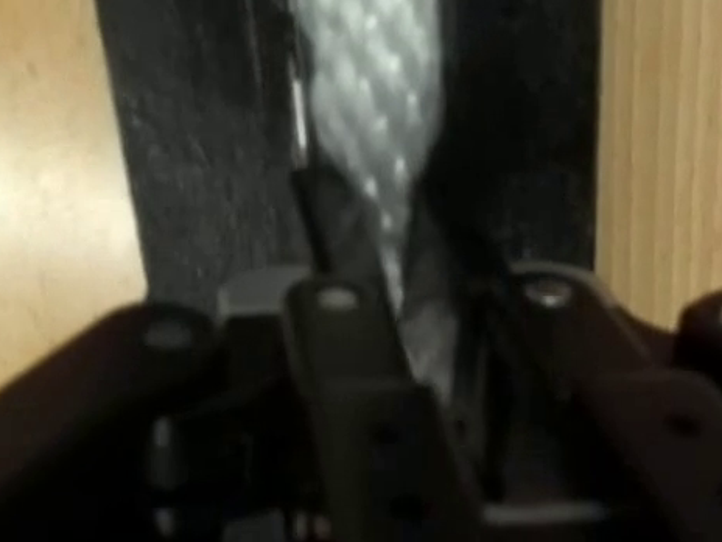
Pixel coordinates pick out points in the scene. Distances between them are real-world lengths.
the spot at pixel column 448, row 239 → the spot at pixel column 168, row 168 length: 4 cm.
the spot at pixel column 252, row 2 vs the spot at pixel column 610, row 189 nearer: The spot at pixel column 252, row 2.
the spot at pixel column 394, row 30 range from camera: 15 cm.
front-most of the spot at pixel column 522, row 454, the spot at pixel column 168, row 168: The spot at pixel column 522, row 454.
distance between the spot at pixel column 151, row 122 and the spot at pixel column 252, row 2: 2 cm.
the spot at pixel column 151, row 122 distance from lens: 16 cm.
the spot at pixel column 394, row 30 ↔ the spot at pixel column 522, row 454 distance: 6 cm.
